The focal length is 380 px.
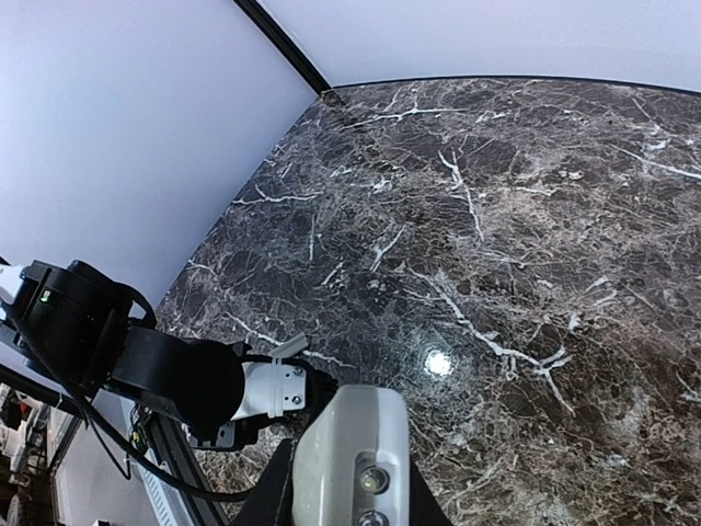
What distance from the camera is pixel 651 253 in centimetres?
24.9

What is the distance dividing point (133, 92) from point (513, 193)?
28.35 inches

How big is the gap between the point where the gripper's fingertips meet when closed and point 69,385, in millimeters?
199

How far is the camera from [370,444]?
2.41 inches

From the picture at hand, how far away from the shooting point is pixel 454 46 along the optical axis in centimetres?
52.8

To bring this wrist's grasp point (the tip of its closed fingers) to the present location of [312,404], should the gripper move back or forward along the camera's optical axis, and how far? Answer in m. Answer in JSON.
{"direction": "forward", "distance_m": 0.193}

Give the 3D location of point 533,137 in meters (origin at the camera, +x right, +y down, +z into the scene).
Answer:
(0.234, -0.152, 0.394)

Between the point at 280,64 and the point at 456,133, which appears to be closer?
the point at 456,133

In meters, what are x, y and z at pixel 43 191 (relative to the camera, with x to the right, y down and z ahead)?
(-0.591, -0.145, 0.577)

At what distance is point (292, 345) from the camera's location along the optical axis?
0.448 m

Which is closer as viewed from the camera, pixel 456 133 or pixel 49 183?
pixel 456 133

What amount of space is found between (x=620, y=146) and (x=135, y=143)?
81.8 centimetres

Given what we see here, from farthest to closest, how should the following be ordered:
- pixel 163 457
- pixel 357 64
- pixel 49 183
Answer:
pixel 357 64 → pixel 49 183 → pixel 163 457

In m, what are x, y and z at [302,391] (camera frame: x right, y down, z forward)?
(-0.030, 0.101, 0.286)

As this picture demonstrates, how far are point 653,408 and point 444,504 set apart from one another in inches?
7.10

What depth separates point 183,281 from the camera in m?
0.742

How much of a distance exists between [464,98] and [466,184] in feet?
0.605

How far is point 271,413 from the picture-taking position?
28.2 cm

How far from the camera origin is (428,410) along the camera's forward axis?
309 mm

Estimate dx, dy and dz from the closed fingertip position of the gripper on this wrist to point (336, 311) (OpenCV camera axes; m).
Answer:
(-0.004, 0.004, 0.346)

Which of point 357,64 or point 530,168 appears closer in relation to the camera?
point 530,168

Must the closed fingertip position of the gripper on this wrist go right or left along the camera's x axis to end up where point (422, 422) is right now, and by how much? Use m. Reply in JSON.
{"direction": "right", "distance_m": 0.072}

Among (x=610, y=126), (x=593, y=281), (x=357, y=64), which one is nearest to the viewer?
(x=593, y=281)

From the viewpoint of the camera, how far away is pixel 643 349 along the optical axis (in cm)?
22.1

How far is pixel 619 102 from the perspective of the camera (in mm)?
338

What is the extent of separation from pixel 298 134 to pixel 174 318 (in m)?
0.465

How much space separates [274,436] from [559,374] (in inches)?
11.91
